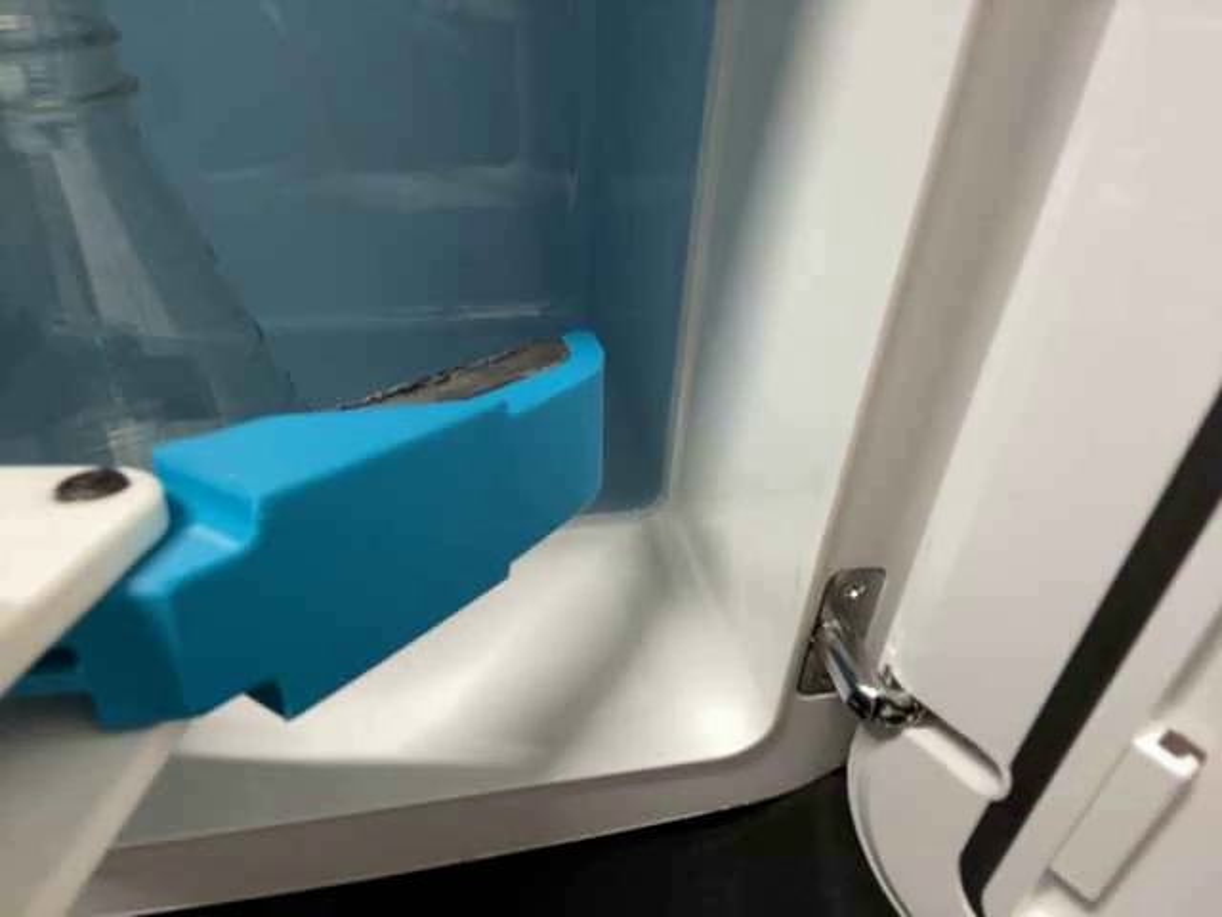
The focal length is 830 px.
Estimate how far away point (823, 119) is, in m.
0.13
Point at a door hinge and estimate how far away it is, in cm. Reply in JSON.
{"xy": [833, 667], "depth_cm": 16.0}
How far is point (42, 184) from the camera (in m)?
0.18
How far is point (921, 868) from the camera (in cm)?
16.0
